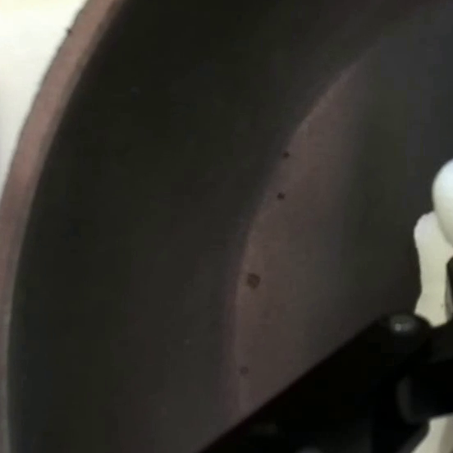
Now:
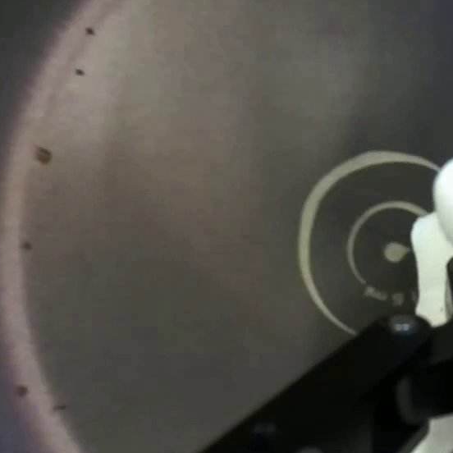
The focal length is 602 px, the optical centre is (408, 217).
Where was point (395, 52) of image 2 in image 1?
out of view
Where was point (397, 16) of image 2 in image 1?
out of view
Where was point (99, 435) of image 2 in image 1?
out of view
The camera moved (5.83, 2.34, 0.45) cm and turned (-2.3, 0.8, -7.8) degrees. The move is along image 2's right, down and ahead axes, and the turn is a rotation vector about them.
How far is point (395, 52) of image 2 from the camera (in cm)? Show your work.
Match in image 1: out of view, so can't triangulate
Depth ≈ 18.0 cm
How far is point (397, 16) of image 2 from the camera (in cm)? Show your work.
Match in image 1: out of view, so can't triangulate
Depth ≈ 18.0 cm
